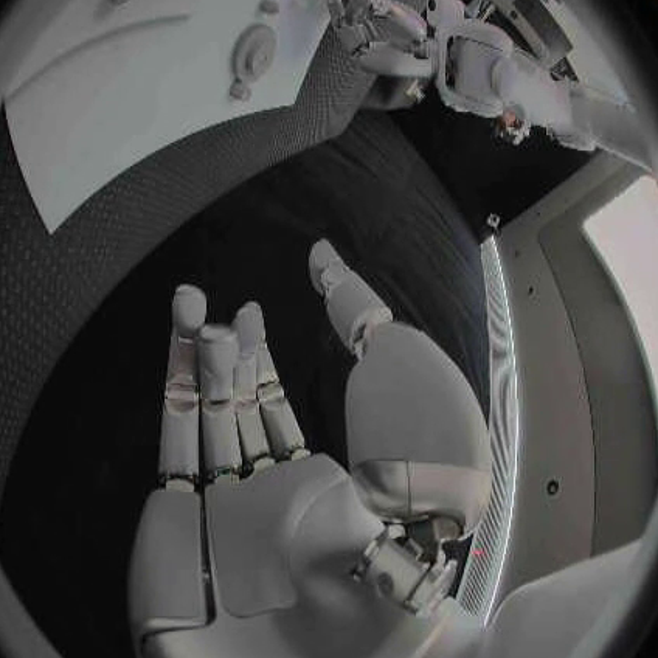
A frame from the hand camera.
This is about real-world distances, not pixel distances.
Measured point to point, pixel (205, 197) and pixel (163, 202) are 0.09 m apart.
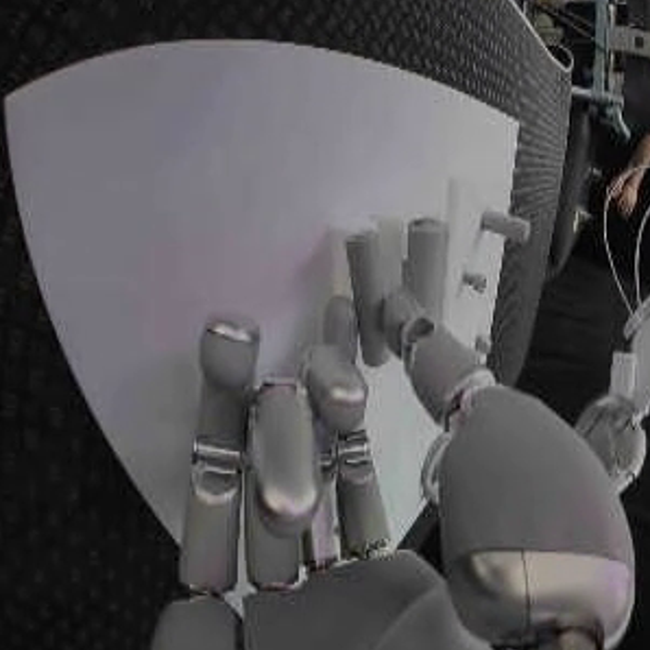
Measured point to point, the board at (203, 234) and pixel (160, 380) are 0.04 m apart.
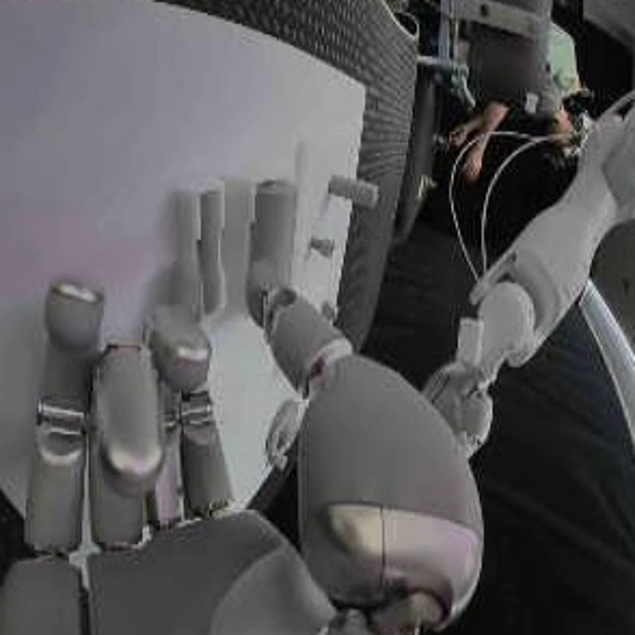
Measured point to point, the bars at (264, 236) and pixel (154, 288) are 0.06 m apart.
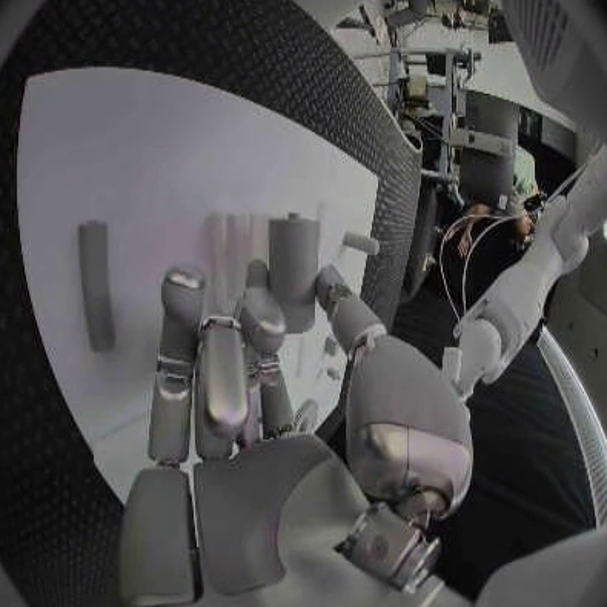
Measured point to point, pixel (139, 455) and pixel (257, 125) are 0.22 m apart.
